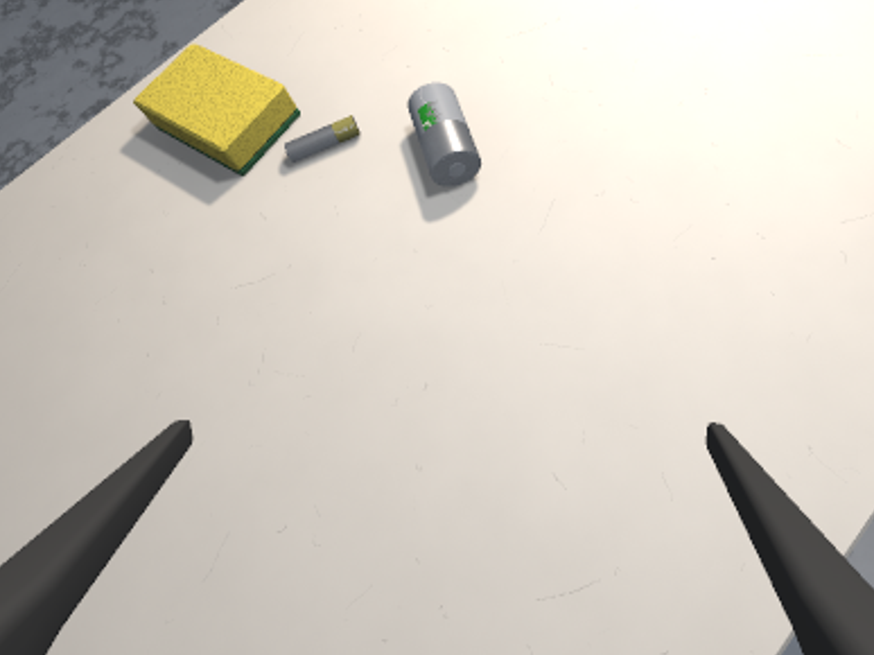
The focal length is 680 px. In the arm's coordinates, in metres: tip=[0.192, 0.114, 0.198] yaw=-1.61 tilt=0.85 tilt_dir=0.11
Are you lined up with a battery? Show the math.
Battery: at (443, 134)
Where the gripper would land, going straight down: (549, 547)
Gap right in the image ≈ -0.056 m
Gap up in the image ≈ 0.232 m
Image right, in the arm's axes = (cos(yaw), sin(yaw)) = (cos(-1.61), sin(-1.61)) = (-0.039, -0.999)
Image up, in the arm's axes = (-sin(yaw), cos(yaw)) = (0.999, -0.039)
Move = gap right * image right + gap up * image up = -0.056 * (-0.039, -0.999) + 0.232 * (0.999, -0.039) = (0.234, 0.047) m
New position = tip + move = (0.192, 0.114) + (0.234, 0.047) = (0.426, 0.161) m
Length of the move = sqrt(0.234^2 + 0.047^2) = 0.239 m
Lined up (within 0.02 m)? 0.239 >= 0.02, so no
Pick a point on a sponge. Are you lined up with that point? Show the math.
Sponge: at (217, 107)
Where the gripper would land, going straight down: (549, 547)
Gap right in the image ≈ -0.216 m
Gap up in the image ≈ 0.277 m
Image right, in the arm's axes = (cos(yaw), sin(yaw)) = (cos(-1.61), sin(-1.61)) = (-0.039, -0.999)
Image up, in the arm's axes = (-sin(yaw), cos(yaw)) = (0.999, -0.039)
Move = gap right * image right + gap up * image up = -0.216 * (-0.039, -0.999) + 0.277 * (0.999, -0.039) = (0.285, 0.205) m
New position = tip + move = (0.192, 0.114) + (0.285, 0.205) = (0.477, 0.319) m
Length of the move = sqrt(0.285^2 + 0.205^2) = 0.351 m
Lined up (within 0.02 m)? 0.351 >= 0.02, so no
